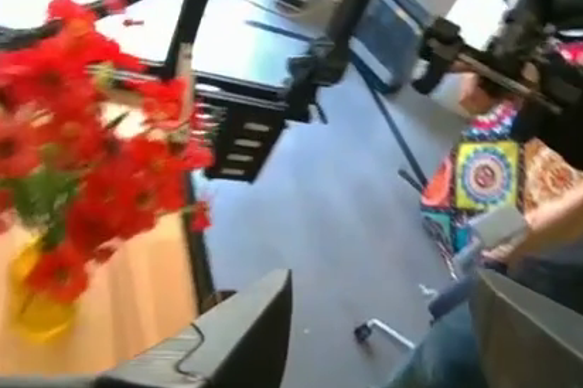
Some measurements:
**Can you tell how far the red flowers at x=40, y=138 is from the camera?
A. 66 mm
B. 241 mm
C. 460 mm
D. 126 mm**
B.

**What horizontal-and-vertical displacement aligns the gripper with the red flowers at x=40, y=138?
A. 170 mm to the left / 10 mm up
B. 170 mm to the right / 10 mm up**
A.

